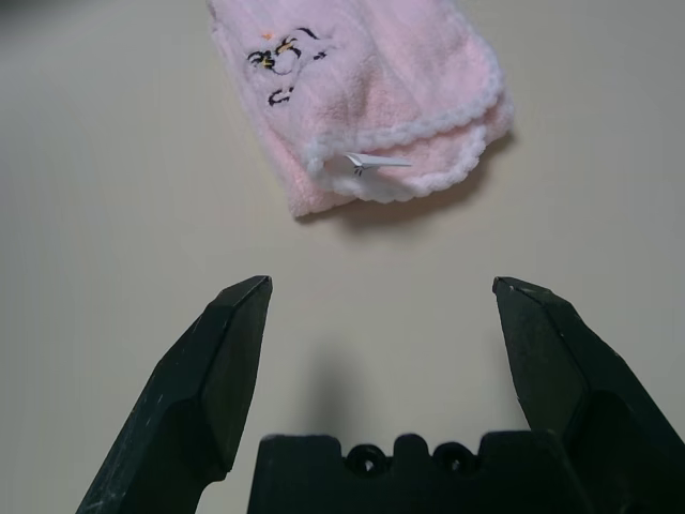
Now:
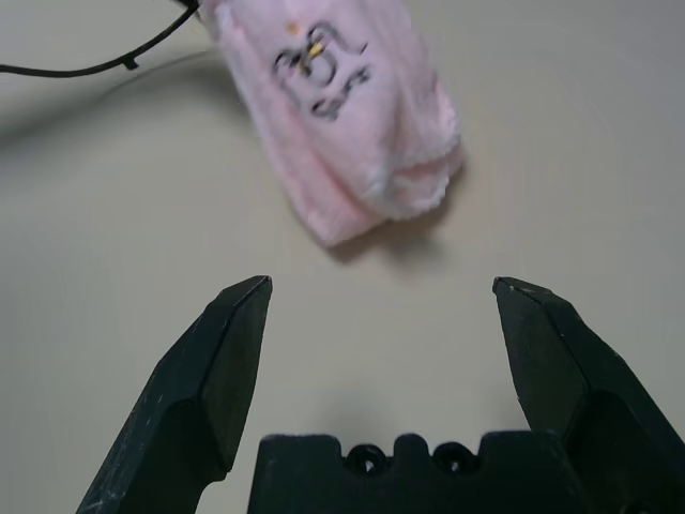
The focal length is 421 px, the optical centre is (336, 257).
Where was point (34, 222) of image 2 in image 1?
[38, 102]
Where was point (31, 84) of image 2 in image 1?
out of view
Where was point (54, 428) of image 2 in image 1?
[61, 297]
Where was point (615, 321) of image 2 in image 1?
[657, 217]
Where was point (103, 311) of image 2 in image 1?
[108, 189]
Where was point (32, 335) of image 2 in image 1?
[39, 211]
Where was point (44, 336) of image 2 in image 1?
[50, 212]
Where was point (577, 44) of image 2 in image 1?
out of view
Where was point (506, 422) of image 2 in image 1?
hidden
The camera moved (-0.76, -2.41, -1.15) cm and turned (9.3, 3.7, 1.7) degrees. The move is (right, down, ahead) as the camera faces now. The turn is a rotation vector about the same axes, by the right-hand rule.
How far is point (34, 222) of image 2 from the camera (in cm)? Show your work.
Same point in image 1: (38, 102)
Lens distortion: small
Without the rotation = (38, 102) rotated by (-9.3, -3.7, -1.7) degrees = (6, 179)
Shift in y = 179 − 222 = -43 px
Pixels from centre = 179 − 257 = -78 px
Depth = (focal length × move down − pixels from centre × move ahead) / shift = (421 × (-2.41) − (-78) × (-1.15)) / (-43) = (-1014.61 − 89.7) / (-43) = -1104.31 / (-43) = 25.7 cm
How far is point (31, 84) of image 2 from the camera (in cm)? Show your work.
Same point in image 1: out of view, so can't triangulate
Estimated depth ≈ 35.3 cm
